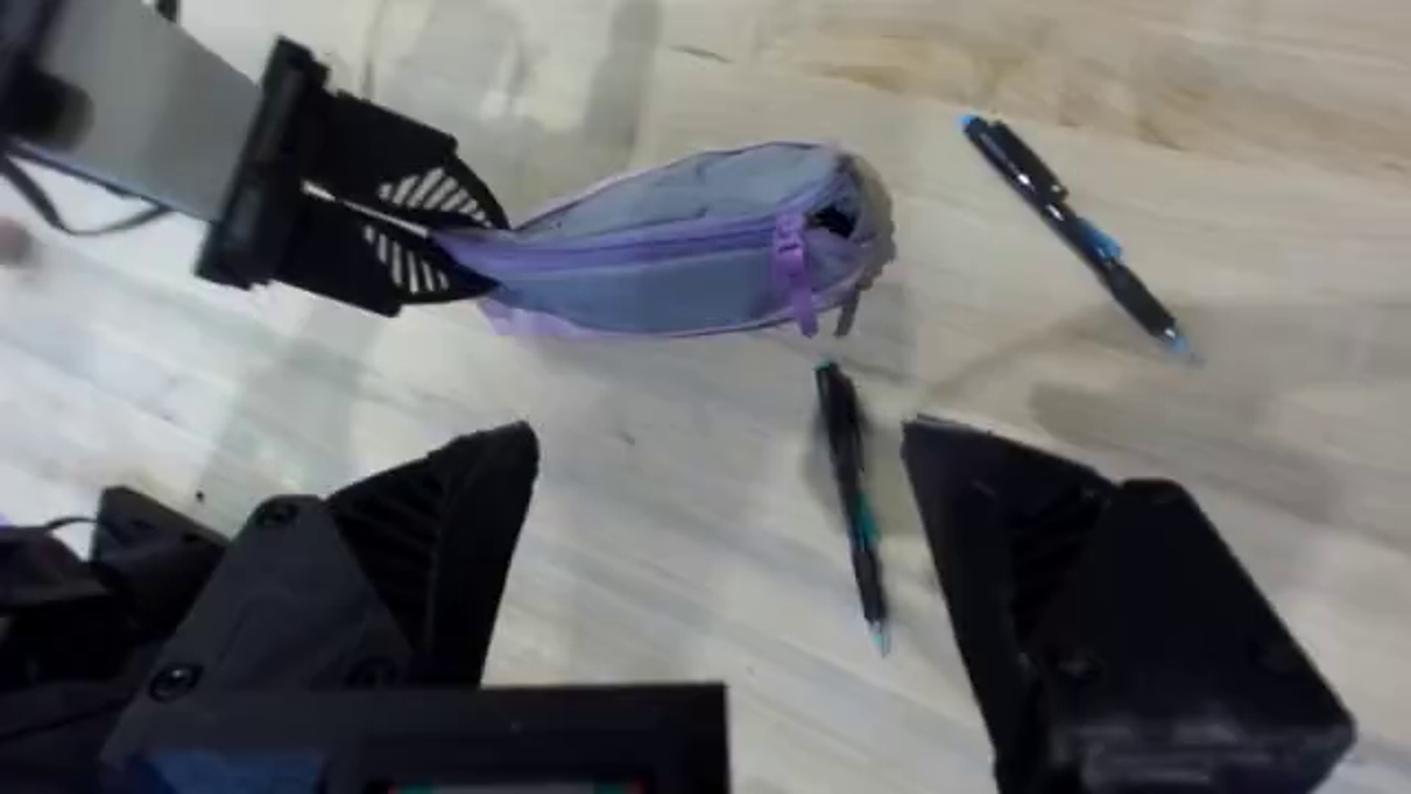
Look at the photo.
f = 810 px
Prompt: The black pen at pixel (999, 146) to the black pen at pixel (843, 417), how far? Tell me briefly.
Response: About 14.6 cm, straight-line.

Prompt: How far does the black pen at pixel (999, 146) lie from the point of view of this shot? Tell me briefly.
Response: Looks like 37.0 cm.

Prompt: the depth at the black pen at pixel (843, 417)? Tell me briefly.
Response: About 40.0 cm from the camera.

